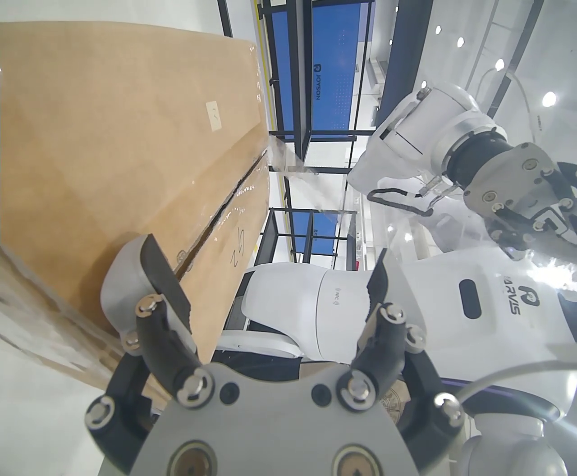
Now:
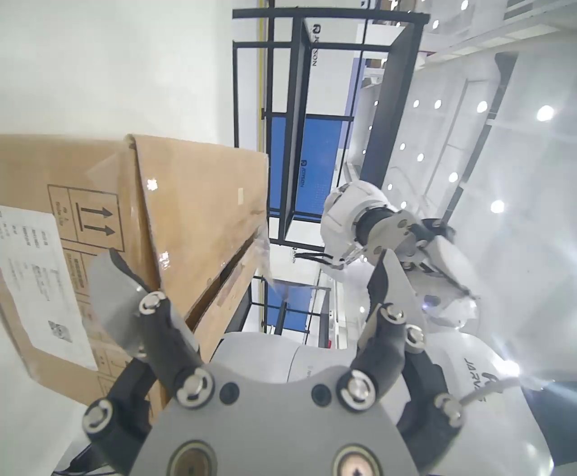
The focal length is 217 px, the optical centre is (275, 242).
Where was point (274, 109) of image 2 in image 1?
[273, 3]
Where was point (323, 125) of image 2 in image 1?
[337, 12]
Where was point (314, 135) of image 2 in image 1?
[326, 27]
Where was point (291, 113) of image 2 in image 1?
[293, 3]
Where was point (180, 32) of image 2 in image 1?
out of view
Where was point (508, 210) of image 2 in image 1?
[560, 104]
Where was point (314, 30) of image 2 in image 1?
out of view
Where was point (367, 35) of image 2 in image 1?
out of view
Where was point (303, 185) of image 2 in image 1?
[319, 97]
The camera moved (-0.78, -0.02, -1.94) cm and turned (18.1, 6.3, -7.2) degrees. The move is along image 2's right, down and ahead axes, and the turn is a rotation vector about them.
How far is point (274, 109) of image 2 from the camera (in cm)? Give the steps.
In image 1: (273, 3)
Lens distortion: too large to triangulate
Depth by eye ≈ 271.3 cm
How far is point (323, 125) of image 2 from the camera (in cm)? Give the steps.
In image 1: (337, 12)
Lens distortion: too large to triangulate
Depth by eye ≈ 271.2 cm
